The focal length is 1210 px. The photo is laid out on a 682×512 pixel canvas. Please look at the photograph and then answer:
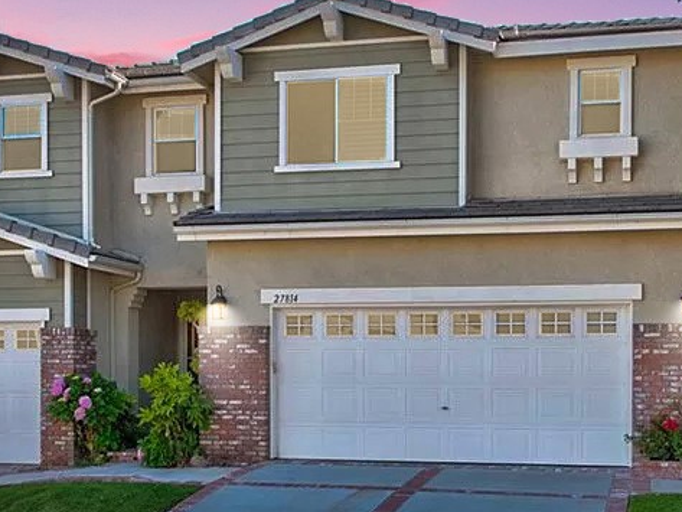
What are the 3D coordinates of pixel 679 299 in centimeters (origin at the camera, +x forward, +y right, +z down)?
(1655, 462, 59)

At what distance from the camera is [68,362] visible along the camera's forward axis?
18.9m

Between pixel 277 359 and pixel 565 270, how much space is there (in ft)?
14.7

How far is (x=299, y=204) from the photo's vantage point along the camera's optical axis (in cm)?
1814

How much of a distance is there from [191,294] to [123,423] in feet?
11.9

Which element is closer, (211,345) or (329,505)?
(329,505)

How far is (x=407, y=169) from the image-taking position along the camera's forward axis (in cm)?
1780

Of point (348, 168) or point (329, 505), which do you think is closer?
point (329, 505)

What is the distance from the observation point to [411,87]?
58.5ft

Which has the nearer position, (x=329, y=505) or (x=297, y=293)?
(x=329, y=505)

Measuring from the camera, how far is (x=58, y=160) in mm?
19760

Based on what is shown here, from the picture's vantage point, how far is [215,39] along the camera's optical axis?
18.2 meters

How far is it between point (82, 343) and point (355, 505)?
653 centimetres

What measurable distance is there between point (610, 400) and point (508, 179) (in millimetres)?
3509

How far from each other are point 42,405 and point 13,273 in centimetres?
216

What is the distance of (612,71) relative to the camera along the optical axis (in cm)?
1749

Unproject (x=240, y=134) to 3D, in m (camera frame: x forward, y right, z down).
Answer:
(18.48, -1.53, -1.84)

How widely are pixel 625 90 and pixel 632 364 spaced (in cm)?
390

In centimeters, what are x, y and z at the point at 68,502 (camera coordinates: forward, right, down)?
(1454, -329, 298)

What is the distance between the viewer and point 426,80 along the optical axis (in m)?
17.8

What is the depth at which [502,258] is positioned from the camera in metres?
17.2
